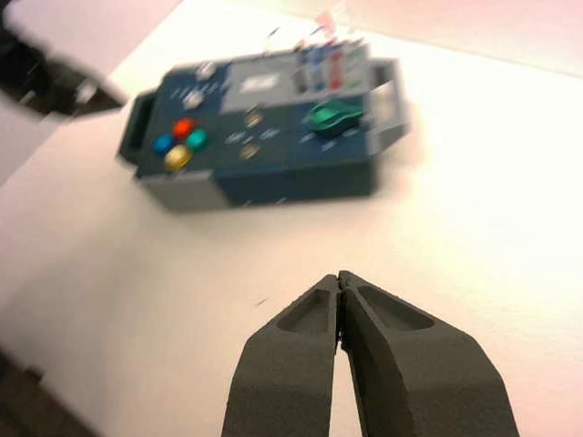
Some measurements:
At what distance from the camera does the switch at (x=249, y=150) appear, in cm?

around 49.5 centimetres

Please report the distance between the lens and the spot at (x=337, y=170). (Unit: cm)

around 46.6 centimetres

Compute the depth of the spot at (x=205, y=116) in camera coordinates. (Unit: cm)

around 54.6 centimetres

Estimate depth: the spot at (x=439, y=277). (Unit: cm)

around 45.0 centimetres

Tell me the distance between the spot at (x=88, y=227) and the switch at (x=249, y=150). (Unit: cm)

around 29.9 centimetres

